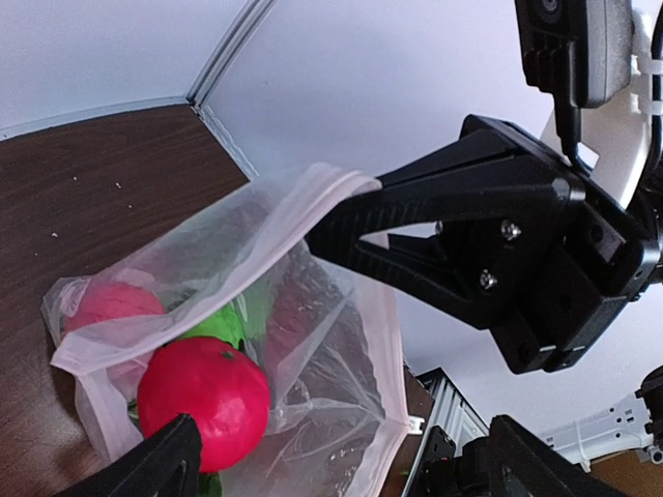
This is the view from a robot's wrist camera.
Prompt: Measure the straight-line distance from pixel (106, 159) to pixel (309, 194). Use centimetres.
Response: roughly 42.8 cm

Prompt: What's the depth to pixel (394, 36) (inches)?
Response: roughly 17.0 in

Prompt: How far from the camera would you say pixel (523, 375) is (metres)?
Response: roughly 0.579 m

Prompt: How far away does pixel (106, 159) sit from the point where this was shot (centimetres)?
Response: roughly 37.7 cm

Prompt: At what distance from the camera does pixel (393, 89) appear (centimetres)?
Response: roughly 46.6 cm

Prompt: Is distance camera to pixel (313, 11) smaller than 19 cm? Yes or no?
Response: no

